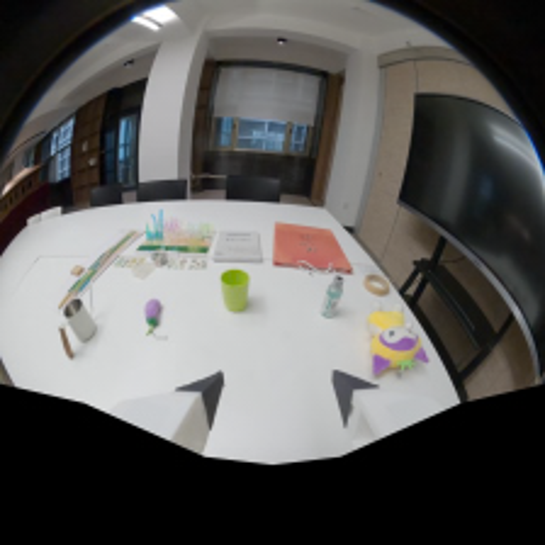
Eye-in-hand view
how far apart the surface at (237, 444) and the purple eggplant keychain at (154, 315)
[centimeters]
34.8 cm
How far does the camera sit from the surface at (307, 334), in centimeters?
50.1 cm
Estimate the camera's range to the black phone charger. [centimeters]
not visible
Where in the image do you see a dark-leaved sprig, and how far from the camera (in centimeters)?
dark-leaved sprig not found
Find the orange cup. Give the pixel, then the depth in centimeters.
orange cup not visible
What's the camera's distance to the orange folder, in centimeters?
85.9 cm
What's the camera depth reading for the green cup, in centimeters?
48.6 cm
